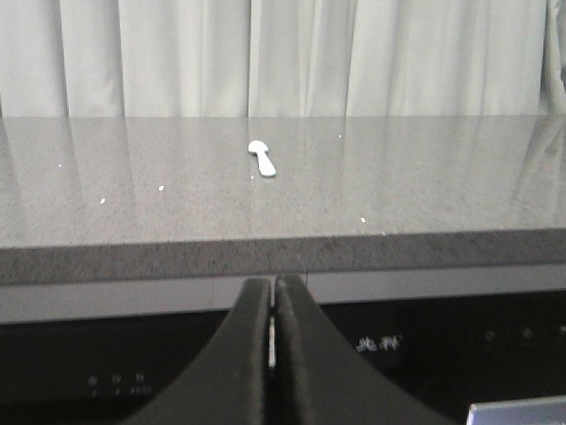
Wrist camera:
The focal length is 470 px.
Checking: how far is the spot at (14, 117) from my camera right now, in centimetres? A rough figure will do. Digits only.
99
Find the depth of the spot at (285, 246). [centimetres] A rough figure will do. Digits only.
47
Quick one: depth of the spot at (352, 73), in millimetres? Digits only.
1054
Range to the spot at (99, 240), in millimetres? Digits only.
453
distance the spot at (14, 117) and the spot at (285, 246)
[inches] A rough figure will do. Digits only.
32
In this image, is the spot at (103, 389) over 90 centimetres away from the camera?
no
